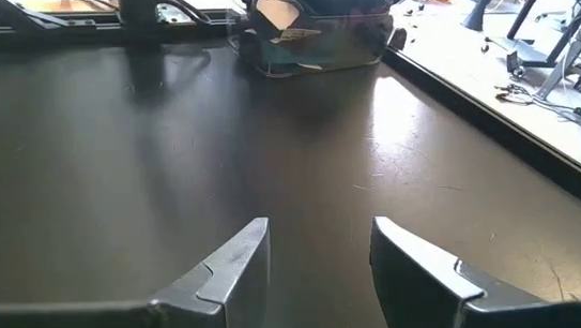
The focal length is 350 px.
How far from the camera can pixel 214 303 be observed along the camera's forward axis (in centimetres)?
5.7

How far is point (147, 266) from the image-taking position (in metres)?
0.239

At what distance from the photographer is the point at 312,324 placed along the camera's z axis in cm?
22.6

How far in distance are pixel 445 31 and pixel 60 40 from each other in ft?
12.767

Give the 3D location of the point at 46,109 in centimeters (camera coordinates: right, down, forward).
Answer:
(-24.8, -5.5, 35.4)

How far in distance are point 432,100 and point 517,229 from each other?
0.806ft

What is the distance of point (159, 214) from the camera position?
0.275 m

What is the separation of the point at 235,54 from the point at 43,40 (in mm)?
251

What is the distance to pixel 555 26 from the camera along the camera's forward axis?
11.491 ft

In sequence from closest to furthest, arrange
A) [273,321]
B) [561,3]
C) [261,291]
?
[261,291], [273,321], [561,3]

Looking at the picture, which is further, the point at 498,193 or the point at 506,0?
the point at 506,0

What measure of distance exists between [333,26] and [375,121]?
0.495ft

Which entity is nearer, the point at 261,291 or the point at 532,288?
the point at 261,291

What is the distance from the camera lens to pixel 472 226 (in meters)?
0.322

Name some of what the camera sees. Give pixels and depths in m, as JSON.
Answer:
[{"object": "dark basket", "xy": [310, 27], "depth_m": 0.470}, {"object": "white tag", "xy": [275, 10], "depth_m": 0.447}]

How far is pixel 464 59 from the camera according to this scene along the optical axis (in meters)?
3.108

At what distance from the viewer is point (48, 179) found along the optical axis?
0.284 meters

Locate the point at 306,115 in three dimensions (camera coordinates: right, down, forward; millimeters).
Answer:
(19, -59, 426)
